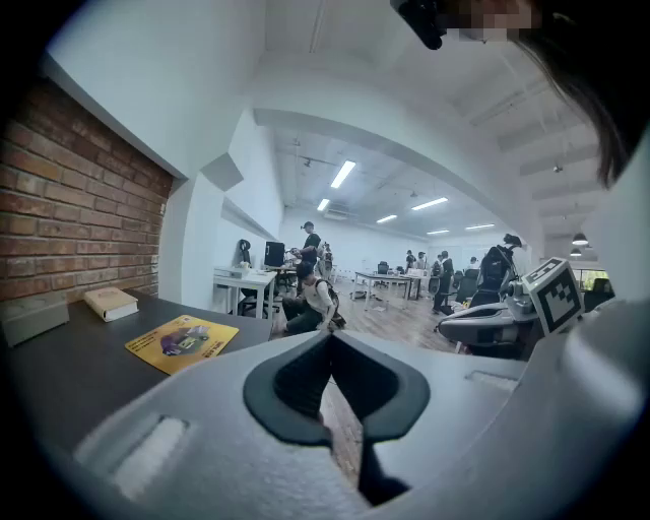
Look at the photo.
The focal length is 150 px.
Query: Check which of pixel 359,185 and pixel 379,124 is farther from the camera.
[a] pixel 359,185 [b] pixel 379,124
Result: [a] pixel 359,185
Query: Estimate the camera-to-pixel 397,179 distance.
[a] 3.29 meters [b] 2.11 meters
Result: [a] 3.29 meters
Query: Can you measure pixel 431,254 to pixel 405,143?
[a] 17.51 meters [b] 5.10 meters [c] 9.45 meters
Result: [b] 5.10 meters
